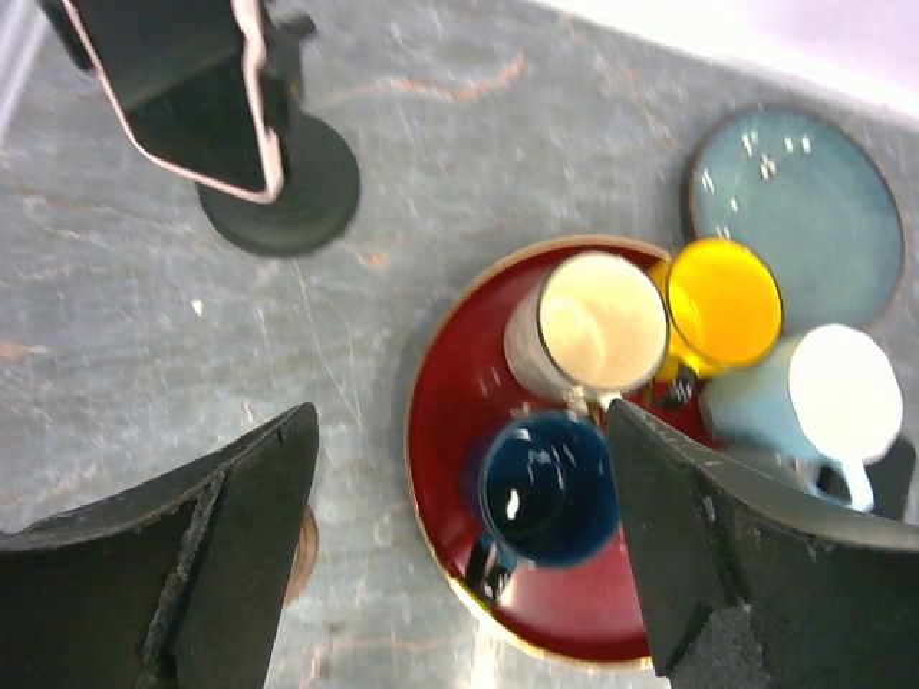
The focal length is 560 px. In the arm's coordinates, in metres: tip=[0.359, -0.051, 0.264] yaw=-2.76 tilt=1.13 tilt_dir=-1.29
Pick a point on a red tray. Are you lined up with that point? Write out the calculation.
Red tray: at (579, 613)
Going straight down, the gripper lands at: (386, 457)
Gap right in the image ≈ 0.138 m
Gap up in the image ≈ -0.107 m
Image right, in the arm's axes = (cos(yaw), sin(yaw)) = (cos(-2.76), sin(-2.76)) = (-0.928, -0.372)
Image up, in the arm's axes = (-sin(yaw), cos(yaw)) = (0.372, -0.928)
Move = gap right × image right + gap up × image up = 0.138 × (-0.928, -0.372) + (-0.107) × (0.372, -0.928) = (-0.168, 0.048) m
New position = tip + move = (0.359, -0.051) + (-0.168, 0.048) = (0.191, -0.003) m
Distance to move = √((-0.168)² + 0.048²) = 0.175 m
Lined up (within 0.02 m)? 0.175 ≥ 0.02, so no
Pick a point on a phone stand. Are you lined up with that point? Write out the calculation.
Phone stand: at (313, 207)
Going straight down, the gripper lands at: (386, 457)
Gap right in the image ≈ -0.058 m
Gap up in the image ≈ 0.171 m
Image right, in the arm's axes = (cos(yaw), sin(yaw)) = (cos(-2.76), sin(-2.76)) = (-0.928, -0.372)
Image up, in the arm's axes = (-sin(yaw), cos(yaw)) = (0.372, -0.928)
Move = gap right × image right + gap up × image up = -0.058 × (-0.928, -0.372) + 0.171 × (0.372, -0.928) = (0.117, -0.137) m
New position = tip + move = (0.359, -0.051) + (0.117, -0.137) = (0.476, -0.188) m
Distance to move = √(0.117² + (-0.137)²) = 0.180 m
Lined up (within 0.02 m)? 0.180 ≥ 0.02, so no
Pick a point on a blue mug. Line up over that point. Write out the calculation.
Blue mug: at (543, 491)
Going straight down, the gripper lands at: (386, 457)
Gap right in the image ≈ 0.110 m
Gap up in the image ≈ -0.023 m
Image right, in the arm's axes = (cos(yaw), sin(yaw)) = (cos(-2.76), sin(-2.76)) = (-0.928, -0.372)
Image up, in the arm's axes = (-sin(yaw), cos(yaw)) = (0.372, -0.928)
Move = gap right × image right + gap up × image up = 0.110 × (-0.928, -0.372) + (-0.023) × (0.372, -0.928) = (-0.111, -0.020) m
New position = tip + move = (0.359, -0.051) + (-0.111, -0.020) = (0.248, -0.071) m
Distance to move = √((-0.111)² + (-0.020)²) = 0.113 m
Lined up to begin with (within 0.02 m)? 0.113 ≥ 0.02, so no
